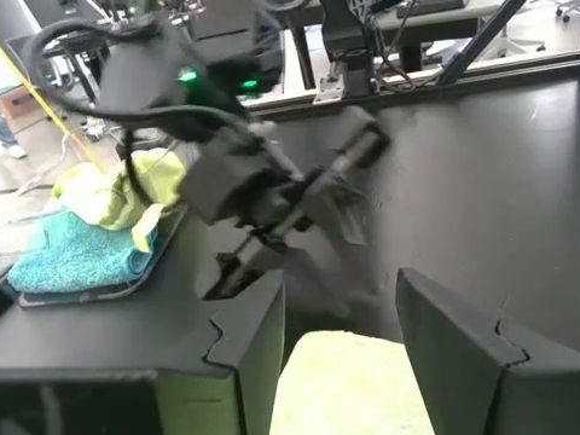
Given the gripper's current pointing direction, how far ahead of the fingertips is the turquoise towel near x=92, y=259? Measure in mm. In the pointing direction, the distance still to close between the jaws and the turquoise towel near x=92, y=259 is 252 millimeters.
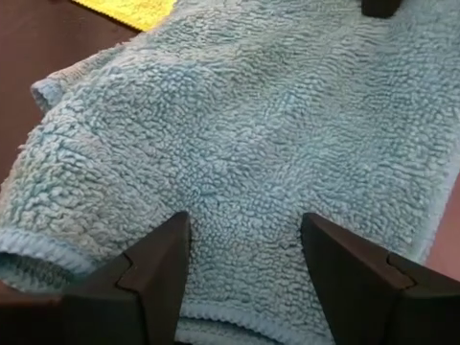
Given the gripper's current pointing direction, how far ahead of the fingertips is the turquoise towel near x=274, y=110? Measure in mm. In the pointing direction, the distance still to close between the jaws and the turquoise towel near x=274, y=110 is 30 millimeters.
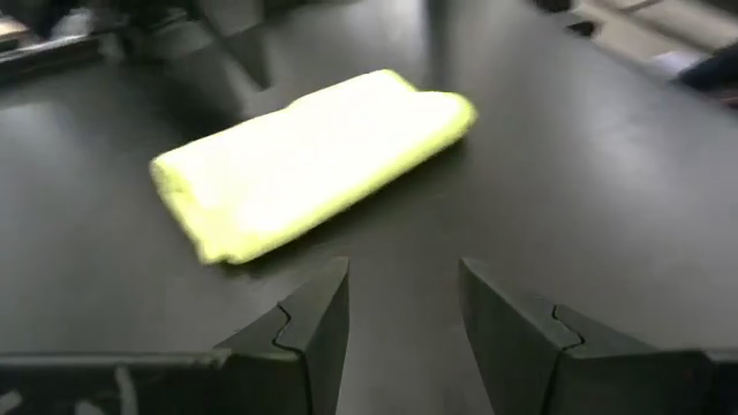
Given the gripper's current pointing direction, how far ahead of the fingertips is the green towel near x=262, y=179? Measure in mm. In the pointing direction, the distance still to close between the jaws and the green towel near x=262, y=179 is 110 millimeters.
